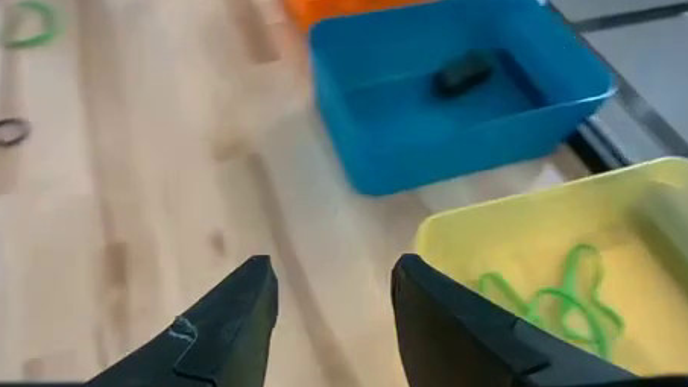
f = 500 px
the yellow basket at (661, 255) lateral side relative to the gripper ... right
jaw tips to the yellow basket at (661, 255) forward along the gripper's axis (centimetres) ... 19
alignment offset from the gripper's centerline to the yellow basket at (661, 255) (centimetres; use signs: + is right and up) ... (23, -9)
